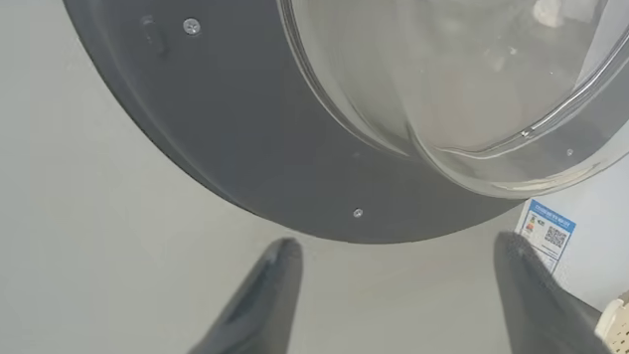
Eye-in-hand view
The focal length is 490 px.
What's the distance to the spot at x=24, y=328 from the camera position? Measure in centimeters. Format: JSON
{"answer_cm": 61.1}
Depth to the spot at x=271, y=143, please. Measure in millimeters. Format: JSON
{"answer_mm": 257}
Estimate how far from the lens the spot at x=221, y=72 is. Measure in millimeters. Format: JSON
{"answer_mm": 233}
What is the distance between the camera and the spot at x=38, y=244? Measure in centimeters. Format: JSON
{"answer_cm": 70.8}
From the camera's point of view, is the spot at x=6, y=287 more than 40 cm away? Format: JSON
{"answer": true}
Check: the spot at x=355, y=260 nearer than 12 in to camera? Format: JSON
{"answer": false}
